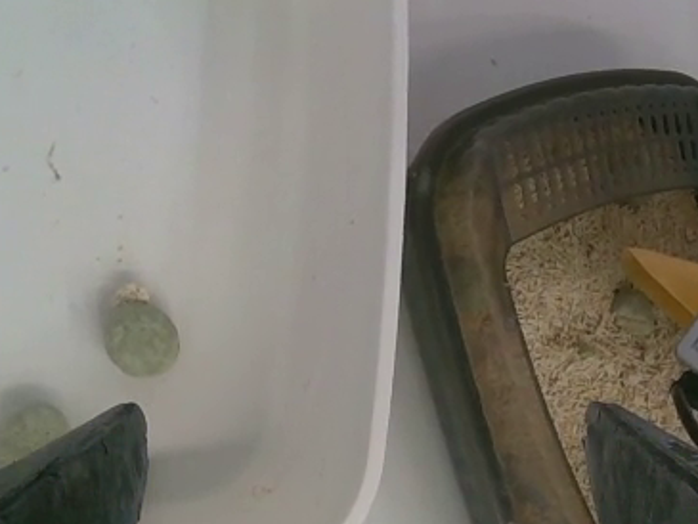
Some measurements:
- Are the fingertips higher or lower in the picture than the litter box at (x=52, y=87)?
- lower
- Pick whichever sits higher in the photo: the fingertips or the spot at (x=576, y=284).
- the spot at (x=576, y=284)
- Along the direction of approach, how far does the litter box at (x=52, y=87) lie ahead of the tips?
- about 22.8 cm
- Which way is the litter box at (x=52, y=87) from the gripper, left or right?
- left
